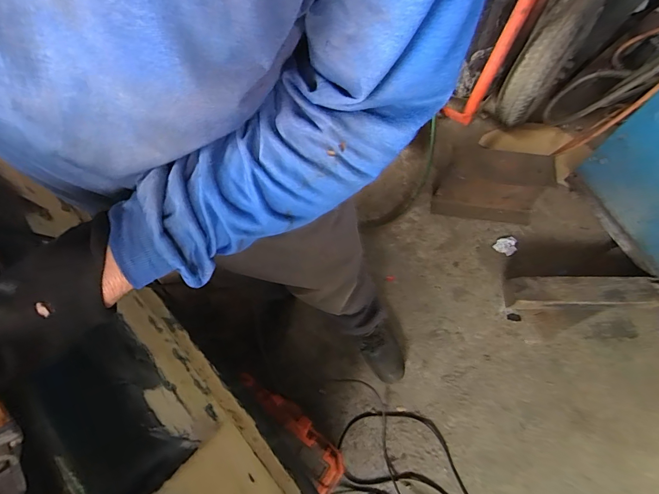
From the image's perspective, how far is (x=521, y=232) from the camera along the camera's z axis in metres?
1.255

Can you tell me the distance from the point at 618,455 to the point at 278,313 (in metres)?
1.025

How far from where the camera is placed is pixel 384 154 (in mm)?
260

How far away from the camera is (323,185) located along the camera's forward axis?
26.9 centimetres

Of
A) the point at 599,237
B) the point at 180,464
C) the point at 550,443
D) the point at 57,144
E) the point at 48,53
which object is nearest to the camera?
the point at 48,53

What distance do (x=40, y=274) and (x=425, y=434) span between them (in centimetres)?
108.7

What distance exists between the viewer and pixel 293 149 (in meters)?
0.256

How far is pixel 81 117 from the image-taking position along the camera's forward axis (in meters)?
0.235

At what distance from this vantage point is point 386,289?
129.4 centimetres

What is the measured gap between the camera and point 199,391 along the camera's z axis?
0.457m

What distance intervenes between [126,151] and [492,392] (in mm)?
1174

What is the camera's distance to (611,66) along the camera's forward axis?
1.136 metres

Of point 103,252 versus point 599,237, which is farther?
point 599,237

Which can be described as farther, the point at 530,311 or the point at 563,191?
the point at 563,191

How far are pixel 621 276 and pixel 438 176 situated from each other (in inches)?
26.40

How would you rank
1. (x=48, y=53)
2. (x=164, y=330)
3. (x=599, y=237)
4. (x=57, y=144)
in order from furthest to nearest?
(x=599, y=237) > (x=164, y=330) > (x=57, y=144) > (x=48, y=53)

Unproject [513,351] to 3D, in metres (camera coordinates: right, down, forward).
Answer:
(0.571, 0.323, 1.129)

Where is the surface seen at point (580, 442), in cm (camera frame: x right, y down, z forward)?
(68.5, 53.3, 99.4)

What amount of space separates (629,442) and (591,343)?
10.21 inches

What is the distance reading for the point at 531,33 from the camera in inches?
46.84

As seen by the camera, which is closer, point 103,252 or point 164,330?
point 103,252

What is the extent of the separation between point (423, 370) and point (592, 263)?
636 mm

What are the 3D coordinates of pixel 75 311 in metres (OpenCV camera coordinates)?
(-0.169, 0.043, 0.243)
